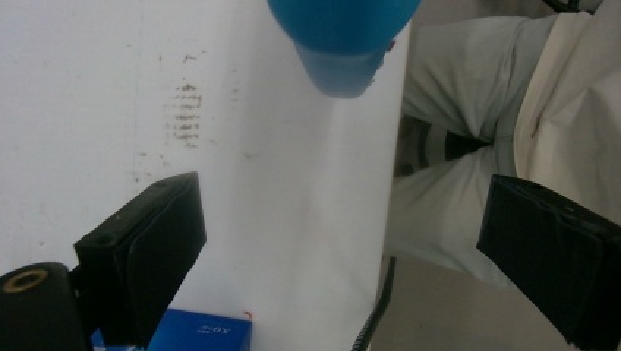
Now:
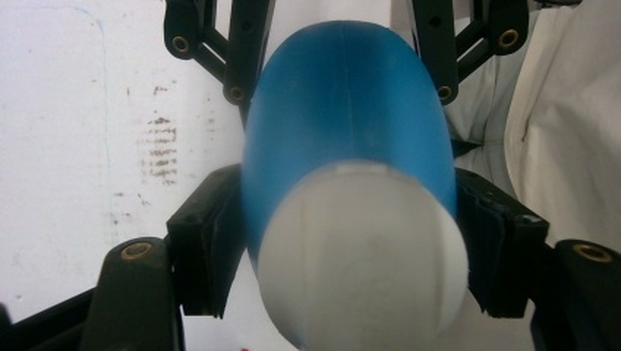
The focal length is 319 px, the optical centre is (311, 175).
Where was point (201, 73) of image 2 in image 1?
[230, 45]
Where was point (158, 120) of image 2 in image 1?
[186, 87]
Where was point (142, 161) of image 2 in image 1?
[167, 124]
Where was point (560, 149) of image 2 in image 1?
[568, 146]
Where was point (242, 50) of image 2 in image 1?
moved
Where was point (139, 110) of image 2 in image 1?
[169, 76]
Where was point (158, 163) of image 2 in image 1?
[182, 127]
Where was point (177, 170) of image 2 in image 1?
[199, 135]
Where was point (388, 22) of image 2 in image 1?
hidden
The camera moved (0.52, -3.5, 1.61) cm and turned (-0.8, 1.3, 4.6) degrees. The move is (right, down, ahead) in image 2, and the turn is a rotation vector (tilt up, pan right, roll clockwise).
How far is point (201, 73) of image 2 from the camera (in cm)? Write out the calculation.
In image 1: (230, 45)
Lens distortion: small
With the camera's turn undone = (230, 45) rotated by (0.8, -1.3, -4.6) degrees = (211, 46)
Disparity in y = 46 − 73 = -27 px
Pixels from centre = 46 − 175 = -129 px
Depth = (focal length × move down − pixels from centre × move ahead) / disparity = (319 × (-3.5) − (-129) × 1.61) / (-27) = (-1116.5 − (-207.69)) / (-27) = -908.81 / (-27) = 33.7 cm
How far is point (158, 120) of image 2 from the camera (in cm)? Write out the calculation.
In image 1: (186, 87)
Lens distortion: small
With the camera's turn undone = (186, 87) rotated by (0.8, -1.3, -4.6) degrees = (170, 92)
Disparity in y = 92 − 120 = -28 px
Pixels from centre = 92 − 175 = -83 px
Depth = (focal length × move down − pixels from centre × move ahead) / disparity = (319 × (-3.5) − (-83) × 1.61) / (-28) = (-1116.5 − (-133.63)) / (-28) = -982.87 / (-28) = 35.1 cm
